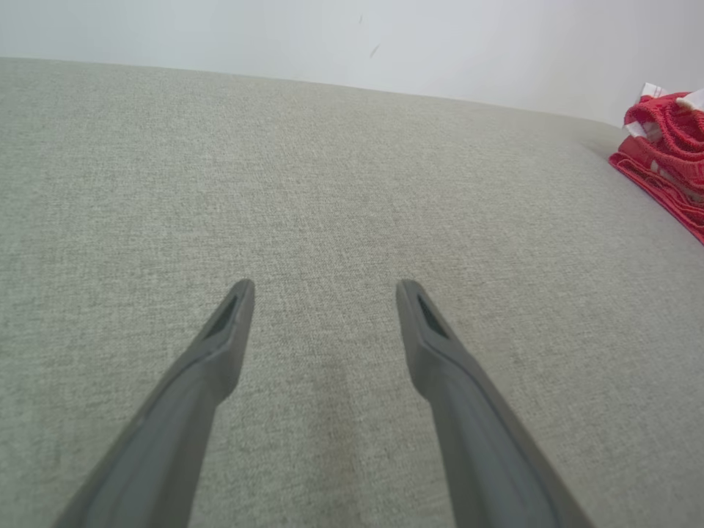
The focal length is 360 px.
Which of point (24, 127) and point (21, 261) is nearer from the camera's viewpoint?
point (21, 261)

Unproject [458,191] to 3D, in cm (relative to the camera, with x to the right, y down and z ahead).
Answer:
(6.8, -4.6, 23.5)

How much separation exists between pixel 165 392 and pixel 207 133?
0.183 m

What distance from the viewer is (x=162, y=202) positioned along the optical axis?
0.518ft

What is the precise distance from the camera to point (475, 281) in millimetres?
183

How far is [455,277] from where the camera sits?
7.10 inches

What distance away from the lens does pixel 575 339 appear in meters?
0.181

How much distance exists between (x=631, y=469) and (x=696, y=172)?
27.4cm

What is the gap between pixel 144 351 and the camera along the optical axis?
0.376 ft

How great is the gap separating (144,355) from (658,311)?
270 mm

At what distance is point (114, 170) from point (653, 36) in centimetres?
96.9

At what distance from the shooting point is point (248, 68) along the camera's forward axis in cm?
46.7

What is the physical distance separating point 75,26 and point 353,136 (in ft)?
1.258

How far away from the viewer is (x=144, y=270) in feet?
0.435

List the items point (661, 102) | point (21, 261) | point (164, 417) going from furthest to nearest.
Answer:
point (661, 102), point (21, 261), point (164, 417)

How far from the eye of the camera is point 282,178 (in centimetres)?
19.3

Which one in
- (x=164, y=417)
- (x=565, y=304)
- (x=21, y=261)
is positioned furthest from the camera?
(x=565, y=304)

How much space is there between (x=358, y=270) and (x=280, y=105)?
0.546ft

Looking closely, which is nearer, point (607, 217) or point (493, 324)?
point (493, 324)

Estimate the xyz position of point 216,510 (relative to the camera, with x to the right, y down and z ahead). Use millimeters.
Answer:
(-38, 69, 98)

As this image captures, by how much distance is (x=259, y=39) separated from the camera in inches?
17.69

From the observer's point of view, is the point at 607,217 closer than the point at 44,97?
No

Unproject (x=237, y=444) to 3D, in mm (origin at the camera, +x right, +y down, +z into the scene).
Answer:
(-35, 55, 108)
